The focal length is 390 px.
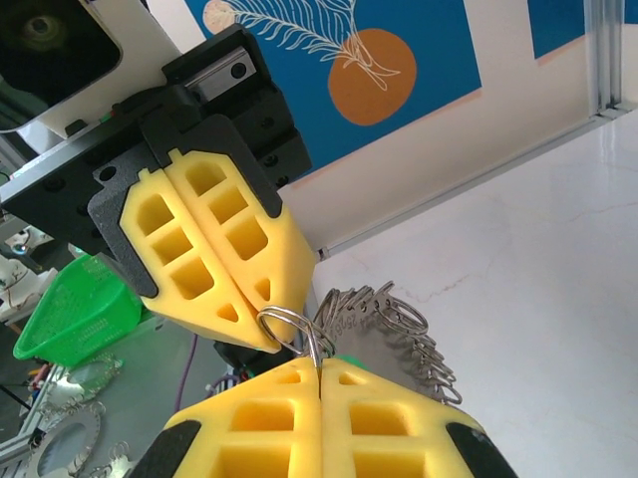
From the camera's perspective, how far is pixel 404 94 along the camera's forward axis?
2.364 ft

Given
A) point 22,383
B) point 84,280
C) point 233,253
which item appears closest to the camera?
point 233,253

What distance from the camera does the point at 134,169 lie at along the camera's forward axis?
0.123 metres

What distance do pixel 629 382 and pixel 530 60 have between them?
60.0 cm

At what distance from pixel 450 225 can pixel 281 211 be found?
1.996 feet

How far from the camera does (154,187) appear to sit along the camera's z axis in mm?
119

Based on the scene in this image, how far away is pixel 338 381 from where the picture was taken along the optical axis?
0.079 metres

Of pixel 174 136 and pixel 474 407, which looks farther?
pixel 474 407

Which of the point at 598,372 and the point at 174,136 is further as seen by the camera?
the point at 598,372

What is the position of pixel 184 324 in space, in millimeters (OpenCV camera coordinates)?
(-39, 25, 115)

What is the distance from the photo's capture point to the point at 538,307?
486 millimetres

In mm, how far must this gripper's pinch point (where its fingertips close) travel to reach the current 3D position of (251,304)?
32

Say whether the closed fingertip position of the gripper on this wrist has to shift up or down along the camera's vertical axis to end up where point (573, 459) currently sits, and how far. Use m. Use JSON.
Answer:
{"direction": "down", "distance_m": 0.169}

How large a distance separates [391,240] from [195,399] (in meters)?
0.422

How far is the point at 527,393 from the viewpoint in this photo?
1.358 feet

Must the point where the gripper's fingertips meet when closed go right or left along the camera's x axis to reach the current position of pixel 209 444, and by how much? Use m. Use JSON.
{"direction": "left", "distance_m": 0.017}

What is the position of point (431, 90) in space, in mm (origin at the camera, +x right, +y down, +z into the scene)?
(213, -278, 726)

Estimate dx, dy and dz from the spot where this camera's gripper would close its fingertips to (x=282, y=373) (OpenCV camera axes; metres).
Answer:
(-0.009, -0.005, -0.012)

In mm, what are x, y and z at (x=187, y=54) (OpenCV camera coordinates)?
(-46, -66, 139)

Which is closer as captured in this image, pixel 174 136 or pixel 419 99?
pixel 174 136

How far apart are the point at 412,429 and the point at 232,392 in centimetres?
3.3

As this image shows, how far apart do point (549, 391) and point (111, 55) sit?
0.474 meters

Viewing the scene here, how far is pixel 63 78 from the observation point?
0.105 metres

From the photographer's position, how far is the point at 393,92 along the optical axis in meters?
0.715

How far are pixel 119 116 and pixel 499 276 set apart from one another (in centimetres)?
53.7

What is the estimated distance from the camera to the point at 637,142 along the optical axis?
63.5cm

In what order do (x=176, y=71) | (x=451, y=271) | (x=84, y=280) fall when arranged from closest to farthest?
1. (x=176, y=71)
2. (x=451, y=271)
3. (x=84, y=280)
